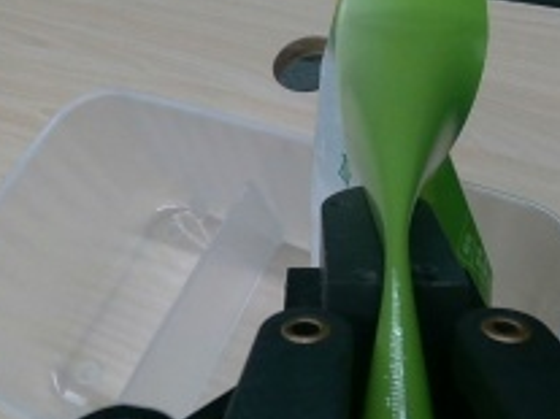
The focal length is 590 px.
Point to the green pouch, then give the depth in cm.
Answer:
(409,90), 9.6 cm

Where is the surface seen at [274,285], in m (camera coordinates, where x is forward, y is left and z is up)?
(0.314, 0.002, -0.040)

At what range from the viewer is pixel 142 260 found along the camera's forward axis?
341 mm

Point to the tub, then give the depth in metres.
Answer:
[36,231], 0.286 metres

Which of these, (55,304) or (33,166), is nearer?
(33,166)

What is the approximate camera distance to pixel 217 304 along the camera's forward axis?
282mm

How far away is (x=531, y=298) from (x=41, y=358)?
0.788 ft

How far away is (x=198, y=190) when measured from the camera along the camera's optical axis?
32.4 cm

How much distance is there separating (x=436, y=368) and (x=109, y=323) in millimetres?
274

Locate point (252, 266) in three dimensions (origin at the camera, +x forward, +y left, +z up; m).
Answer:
(0.305, 0.013, -0.029)

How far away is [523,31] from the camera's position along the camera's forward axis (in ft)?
1.20

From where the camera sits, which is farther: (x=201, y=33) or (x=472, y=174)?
(x=201, y=33)

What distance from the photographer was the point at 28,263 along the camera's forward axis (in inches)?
11.29

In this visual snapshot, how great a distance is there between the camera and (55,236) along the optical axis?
0.978 feet

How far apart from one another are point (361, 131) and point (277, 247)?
0.741 ft

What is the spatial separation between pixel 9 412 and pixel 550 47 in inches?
14.00

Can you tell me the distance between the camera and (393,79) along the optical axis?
97 millimetres

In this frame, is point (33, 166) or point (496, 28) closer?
point (33, 166)

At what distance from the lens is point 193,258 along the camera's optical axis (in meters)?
0.33
